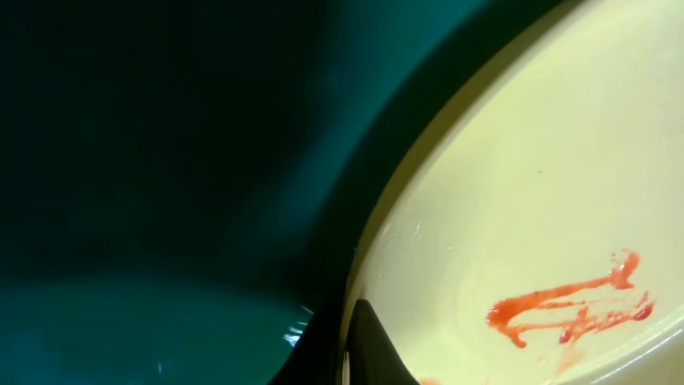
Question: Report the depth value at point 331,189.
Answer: Somewhere near 8 cm.

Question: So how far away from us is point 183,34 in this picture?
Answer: About 6 cm from the camera.

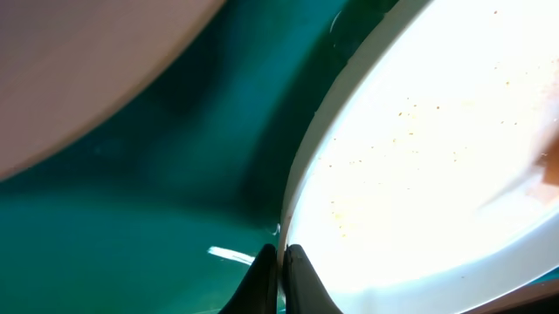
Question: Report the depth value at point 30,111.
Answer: Somewhere near 6 cm.

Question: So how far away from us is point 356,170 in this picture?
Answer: About 9 cm from the camera.

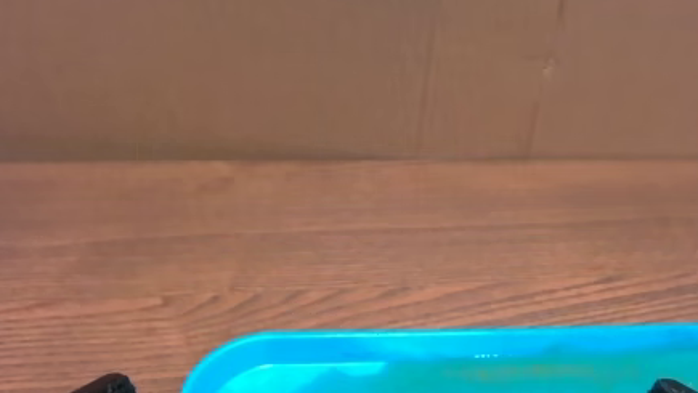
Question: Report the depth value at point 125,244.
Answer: Somewhere near 46 cm.

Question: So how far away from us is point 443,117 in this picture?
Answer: About 62 cm from the camera.

